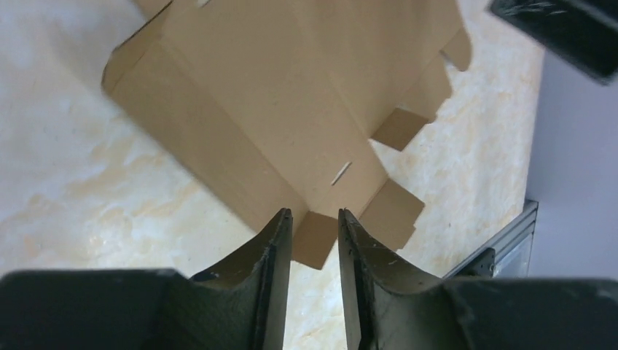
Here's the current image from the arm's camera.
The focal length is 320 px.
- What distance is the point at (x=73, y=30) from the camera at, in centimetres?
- It's 16.0 cm away.
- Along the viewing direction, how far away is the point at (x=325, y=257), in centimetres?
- The point at (x=325, y=257) sits about 24.7 cm away.
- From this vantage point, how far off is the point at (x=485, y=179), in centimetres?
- Looks like 50.1 cm.
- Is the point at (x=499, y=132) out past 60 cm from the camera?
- Nope
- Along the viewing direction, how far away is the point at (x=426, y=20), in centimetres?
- About 32.9 cm from the camera.
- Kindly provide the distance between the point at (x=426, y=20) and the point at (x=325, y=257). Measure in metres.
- Around 0.265 m, point to point.
